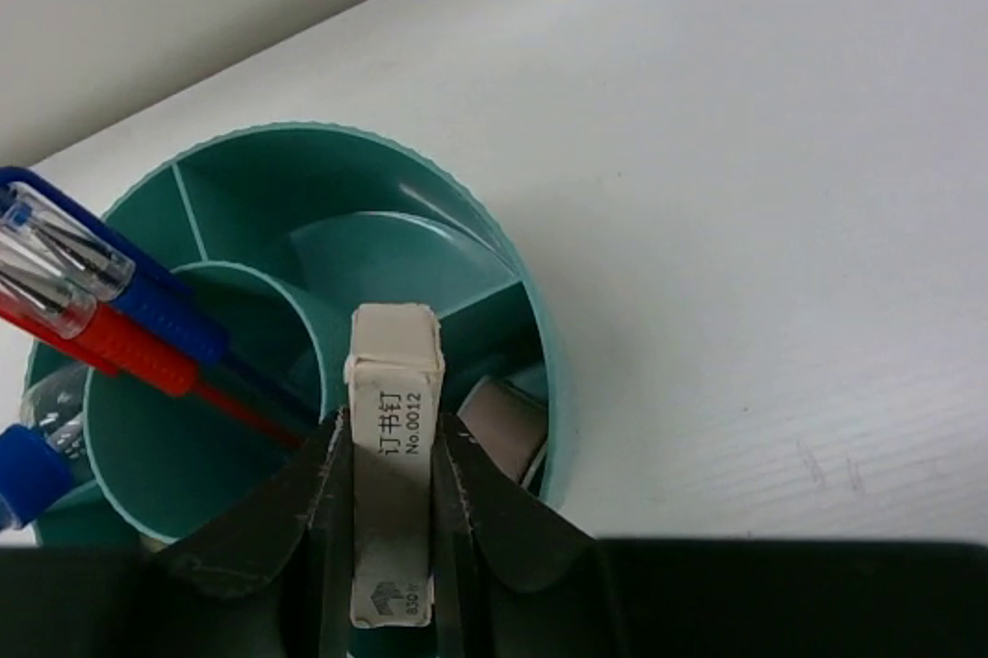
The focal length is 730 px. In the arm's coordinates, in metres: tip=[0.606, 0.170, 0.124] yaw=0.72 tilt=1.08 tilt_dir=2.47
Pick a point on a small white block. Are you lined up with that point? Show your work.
Small white block: at (392, 371)
Going straight down, the gripper lands at: (501, 445)
Error right in the picture ≈ 0.011 m (measured in the arm's xy plane; from this camera angle, the point appears left of the landing spot)
Error up in the picture ≈ 0.008 m
Picture right, in the arm's axes = (cos(yaw), sin(yaw)) = (cos(0.72), sin(0.72)) = (0.752, 0.659)
Picture up, in the arm's axes = (-sin(yaw), cos(yaw)) = (-0.659, 0.752)
Move = error right × picture right + error up × picture up = 0.011 × (0.752, 0.659) + 0.008 × (-0.659, 0.752) = (0.003, 0.013) m
Goal = tip + move = (0.606, 0.170) + (0.003, 0.013) = (0.609, 0.183) m
Distance to move = √(0.003² + 0.013²) = 0.013 m
Lined up (within 0.02 m)? 0.013 < 0.02, so yes
